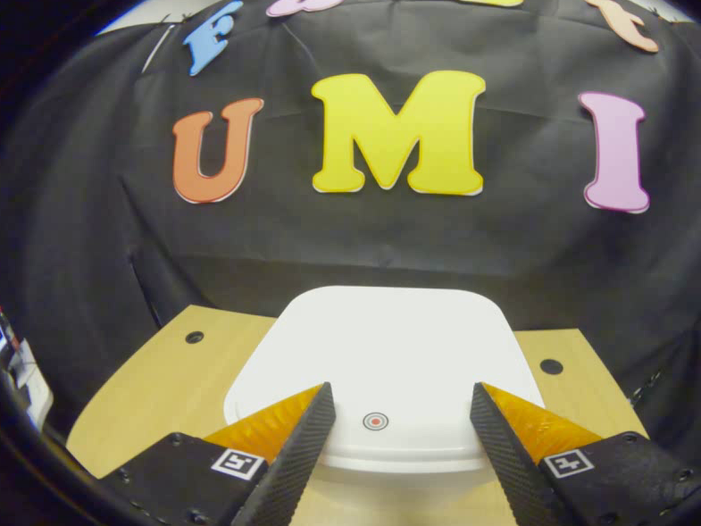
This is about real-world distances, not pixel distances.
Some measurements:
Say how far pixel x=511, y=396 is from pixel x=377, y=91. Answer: about 0.586 metres
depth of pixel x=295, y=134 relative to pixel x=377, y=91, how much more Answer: about 0.077 metres
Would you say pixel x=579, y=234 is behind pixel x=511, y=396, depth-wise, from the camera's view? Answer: yep
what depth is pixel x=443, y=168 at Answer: about 0.483 metres
